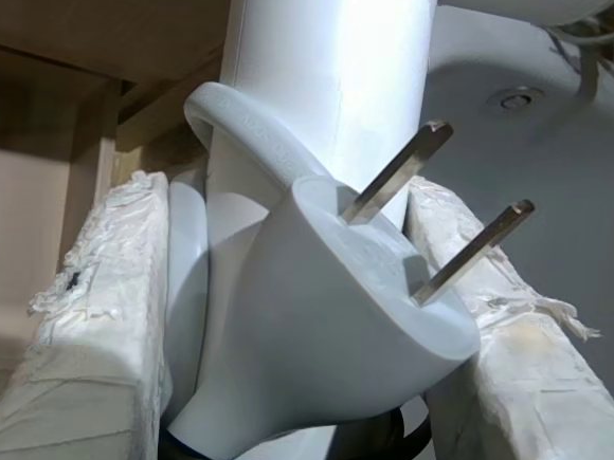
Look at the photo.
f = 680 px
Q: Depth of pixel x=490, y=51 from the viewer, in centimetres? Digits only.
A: 84
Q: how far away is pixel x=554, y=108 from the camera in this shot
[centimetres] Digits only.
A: 95
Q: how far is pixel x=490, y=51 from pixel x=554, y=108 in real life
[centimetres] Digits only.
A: 16
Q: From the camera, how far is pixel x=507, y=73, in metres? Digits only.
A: 0.87
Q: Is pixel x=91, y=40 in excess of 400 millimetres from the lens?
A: Yes
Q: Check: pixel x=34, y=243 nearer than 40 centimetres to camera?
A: No
